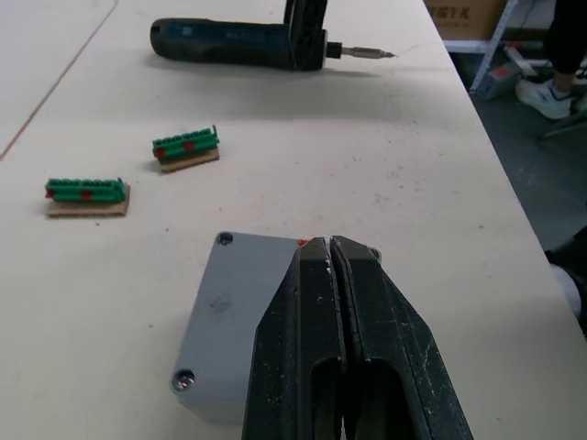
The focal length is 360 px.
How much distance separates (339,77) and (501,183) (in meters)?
0.182

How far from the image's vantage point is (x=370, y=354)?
0.058 m

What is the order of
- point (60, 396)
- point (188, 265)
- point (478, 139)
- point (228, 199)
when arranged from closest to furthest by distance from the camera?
point (60, 396) < point (188, 265) < point (228, 199) < point (478, 139)

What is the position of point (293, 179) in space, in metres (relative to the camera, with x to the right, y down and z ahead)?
(0.000, -0.031, 0.266)

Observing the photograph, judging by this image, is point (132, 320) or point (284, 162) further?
point (284, 162)

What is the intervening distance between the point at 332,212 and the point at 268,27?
188mm

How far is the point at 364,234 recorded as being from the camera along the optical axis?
23.5 cm

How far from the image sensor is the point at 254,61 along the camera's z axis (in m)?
0.339

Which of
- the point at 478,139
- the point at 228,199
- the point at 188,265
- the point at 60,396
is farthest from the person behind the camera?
the point at 478,139

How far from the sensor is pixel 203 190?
25.6 centimetres

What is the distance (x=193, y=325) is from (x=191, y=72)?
0.297m

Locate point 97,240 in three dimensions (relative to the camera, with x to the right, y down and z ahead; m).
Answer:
(-0.125, 0.013, 0.226)

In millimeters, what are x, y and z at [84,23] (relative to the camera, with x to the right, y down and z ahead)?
(-254, -240, 428)

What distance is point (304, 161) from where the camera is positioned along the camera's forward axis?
27.7cm

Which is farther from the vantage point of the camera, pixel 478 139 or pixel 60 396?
pixel 478 139

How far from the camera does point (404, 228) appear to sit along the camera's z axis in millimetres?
238

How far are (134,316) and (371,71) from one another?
0.315 m

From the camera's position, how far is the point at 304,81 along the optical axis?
0.351m

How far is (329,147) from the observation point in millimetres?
289

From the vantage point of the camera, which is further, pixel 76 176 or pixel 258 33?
pixel 258 33

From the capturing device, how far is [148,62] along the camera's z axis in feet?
1.213

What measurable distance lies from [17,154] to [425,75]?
1.228 ft

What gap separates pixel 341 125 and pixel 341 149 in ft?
0.107
